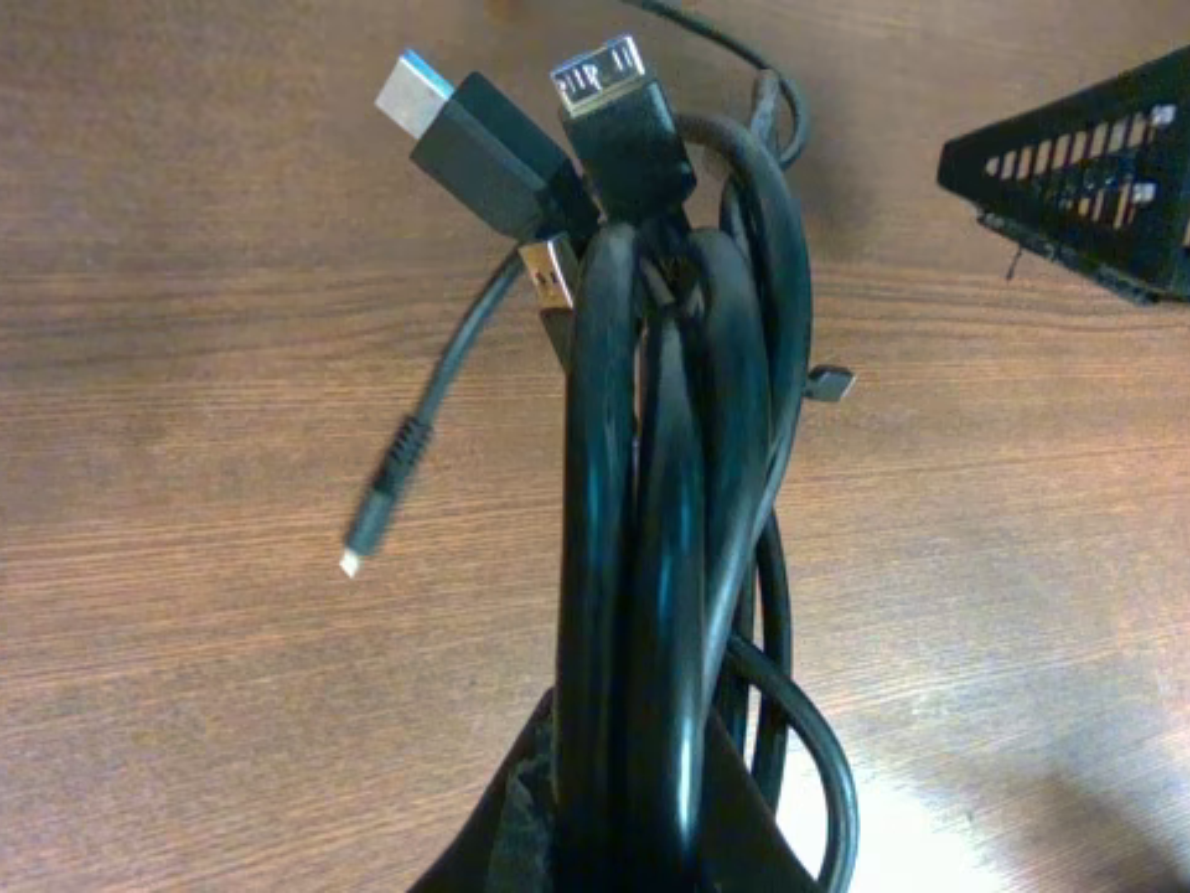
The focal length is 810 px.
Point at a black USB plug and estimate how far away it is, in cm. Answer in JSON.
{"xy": [618, 120], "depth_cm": 12.4}
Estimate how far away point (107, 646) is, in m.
0.253
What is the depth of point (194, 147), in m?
0.288
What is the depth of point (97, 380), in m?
0.264
